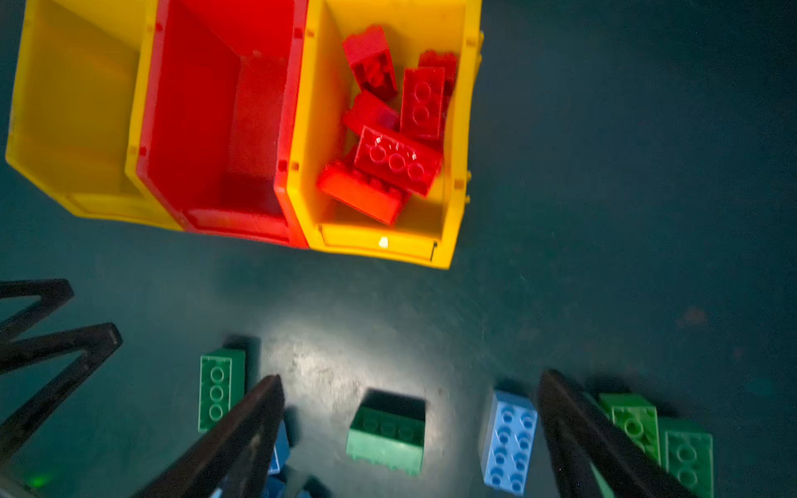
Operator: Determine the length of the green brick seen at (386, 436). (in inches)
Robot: 2.5 inches
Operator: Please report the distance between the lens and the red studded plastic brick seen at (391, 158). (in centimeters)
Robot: 21.4 centimeters
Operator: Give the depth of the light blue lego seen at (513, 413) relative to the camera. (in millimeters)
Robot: 227 millimeters
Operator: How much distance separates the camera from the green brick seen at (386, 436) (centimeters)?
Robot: 23.3 centimeters
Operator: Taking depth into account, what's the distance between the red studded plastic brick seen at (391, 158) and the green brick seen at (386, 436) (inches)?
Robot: 8.4 inches
